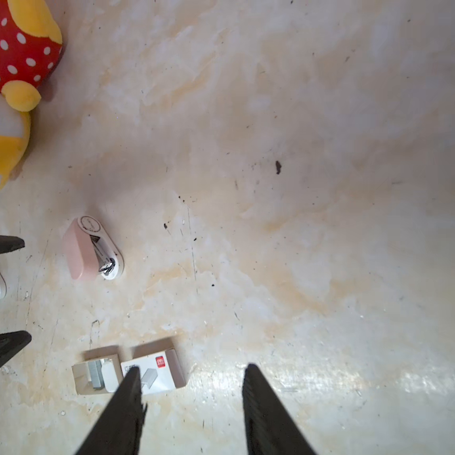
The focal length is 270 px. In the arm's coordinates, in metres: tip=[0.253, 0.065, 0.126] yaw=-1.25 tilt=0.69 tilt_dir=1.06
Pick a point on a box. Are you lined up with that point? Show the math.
Box: at (162, 377)
Where the gripper would land, going straight down: (264, 308)
Error right in the image: about -0.085 m
Error up in the image: about -0.061 m
Image right, in the arm's axes = (cos(yaw), sin(yaw)) = (cos(-1.25), sin(-1.25)) = (0.315, -0.949)
Image up, in the arm's axes = (-sin(yaw), cos(yaw)) = (0.949, 0.315)
Move = error right * image right + error up * image up = -0.085 * (0.315, -0.949) + (-0.061) * (0.949, 0.315) = (-0.085, 0.061) m
Goal = tip + move = (0.253, 0.065) + (-0.085, 0.061) = (0.168, 0.126) m
Length of the move = sqrt((-0.085)^2 + 0.061^2) = 0.105 m
Lined up (within 0.02 m)? 0.105 >= 0.02, so no
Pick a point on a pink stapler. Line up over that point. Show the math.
Pink stapler: at (93, 256)
Where the gripper would land, going straight down: (264, 308)
Error right in the image: about -0.151 m
Error up in the image: about 0.034 m
Image right, in the arm's axes = (cos(yaw), sin(yaw)) = (cos(-1.25), sin(-1.25)) = (0.315, -0.949)
Image up, in the arm's axes = (-sin(yaw), cos(yaw)) = (0.949, 0.315)
Move = error right * image right + error up * image up = -0.151 * (0.315, -0.949) + 0.034 * (0.949, 0.315) = (-0.015, 0.154) m
Goal = tip + move = (0.253, 0.065) + (-0.015, 0.154) = (0.238, 0.219) m
Length of the move = sqrt((-0.015)^2 + 0.154^2) = 0.155 m
Lined up to begin with (within 0.02 m)? 0.155 >= 0.02, so no
